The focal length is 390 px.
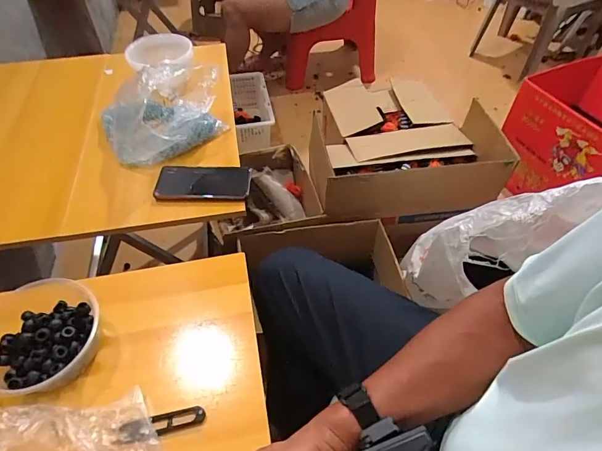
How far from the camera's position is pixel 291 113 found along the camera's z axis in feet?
5.52

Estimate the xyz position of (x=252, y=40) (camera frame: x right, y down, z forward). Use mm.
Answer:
(-230, -882, 1871)

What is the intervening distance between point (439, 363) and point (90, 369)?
0.42 meters

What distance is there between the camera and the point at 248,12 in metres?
1.50

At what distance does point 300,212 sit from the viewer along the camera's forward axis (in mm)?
1189

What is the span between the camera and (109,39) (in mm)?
2007

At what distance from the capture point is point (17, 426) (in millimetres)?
438

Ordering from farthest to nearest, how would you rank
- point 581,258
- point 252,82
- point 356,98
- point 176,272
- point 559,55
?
point 559,55 > point 252,82 > point 356,98 > point 176,272 > point 581,258

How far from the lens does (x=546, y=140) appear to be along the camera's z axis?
1.17m

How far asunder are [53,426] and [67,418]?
0.01 meters

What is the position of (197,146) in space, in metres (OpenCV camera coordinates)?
(-0.201, -0.152, 0.760)

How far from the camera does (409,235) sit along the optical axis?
1.08 meters

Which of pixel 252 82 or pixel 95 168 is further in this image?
pixel 252 82

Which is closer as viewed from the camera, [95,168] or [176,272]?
[176,272]

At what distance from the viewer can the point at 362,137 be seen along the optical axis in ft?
3.90

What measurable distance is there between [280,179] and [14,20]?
843 mm

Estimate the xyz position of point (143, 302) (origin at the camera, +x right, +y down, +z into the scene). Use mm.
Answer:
(-222, 108, 555)

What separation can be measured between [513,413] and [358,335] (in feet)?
0.92

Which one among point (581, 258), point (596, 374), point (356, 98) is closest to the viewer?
point (596, 374)

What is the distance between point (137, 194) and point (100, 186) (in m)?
0.08

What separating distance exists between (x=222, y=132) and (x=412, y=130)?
2.188 feet

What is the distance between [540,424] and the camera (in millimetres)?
273

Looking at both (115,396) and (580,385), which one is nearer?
(580,385)
